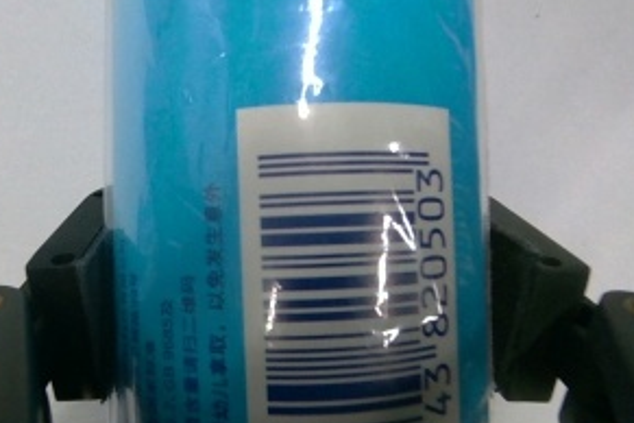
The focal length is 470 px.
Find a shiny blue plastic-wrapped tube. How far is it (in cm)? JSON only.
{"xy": [297, 192], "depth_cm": 5.8}
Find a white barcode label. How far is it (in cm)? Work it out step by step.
Pixel: (349, 286)
Endpoints: (244, 300), (455, 292)
Size in the image = √((455 − 244)² + (300 − 292)²) = 211 px
Actual size ≈ 2.8 cm
Depth = focal length × actual size / size in the image = 470 × 2.8 / 211 = 6.2 cm
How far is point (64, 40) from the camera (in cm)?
12.0
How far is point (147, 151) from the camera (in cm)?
6.9
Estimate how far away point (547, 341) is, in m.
0.076
